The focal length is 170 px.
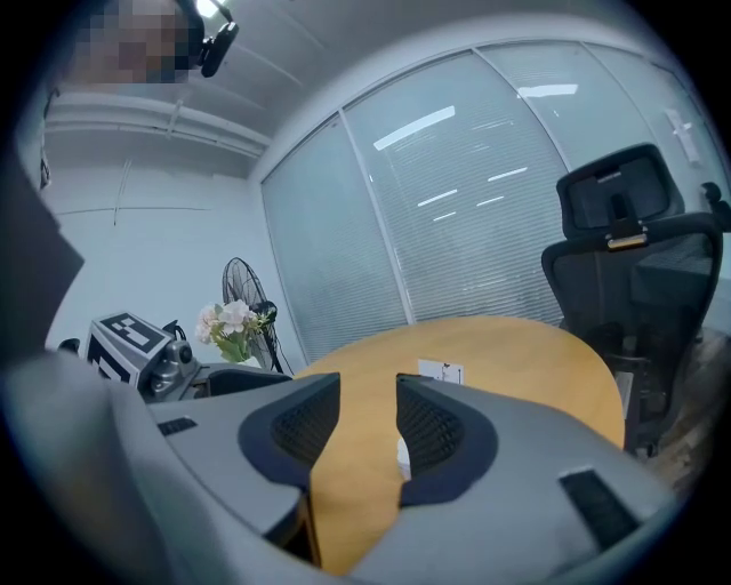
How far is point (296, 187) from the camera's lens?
1.277m

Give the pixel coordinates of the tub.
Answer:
[403,454]

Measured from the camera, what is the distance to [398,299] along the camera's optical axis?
1037 mm

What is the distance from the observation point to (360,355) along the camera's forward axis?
0.728m

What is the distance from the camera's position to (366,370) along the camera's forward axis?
580 mm

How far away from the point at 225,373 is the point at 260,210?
1.872 meters

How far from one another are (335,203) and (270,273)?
0.914 meters

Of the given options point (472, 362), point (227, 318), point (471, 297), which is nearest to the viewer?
point (227, 318)

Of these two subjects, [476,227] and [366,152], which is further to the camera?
[366,152]

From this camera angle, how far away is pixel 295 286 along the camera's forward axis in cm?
145.0

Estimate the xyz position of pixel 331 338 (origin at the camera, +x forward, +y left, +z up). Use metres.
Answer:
(1.347, 0.279, -0.404)

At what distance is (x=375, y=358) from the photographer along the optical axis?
0.667 m

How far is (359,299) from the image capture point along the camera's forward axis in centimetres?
116.4

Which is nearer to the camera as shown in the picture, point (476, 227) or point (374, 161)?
point (476, 227)

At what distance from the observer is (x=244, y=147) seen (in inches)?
49.14

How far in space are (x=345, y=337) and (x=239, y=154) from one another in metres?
2.508

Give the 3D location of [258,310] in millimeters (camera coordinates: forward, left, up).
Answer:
(986, 682, -136)

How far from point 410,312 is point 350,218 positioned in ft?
2.357
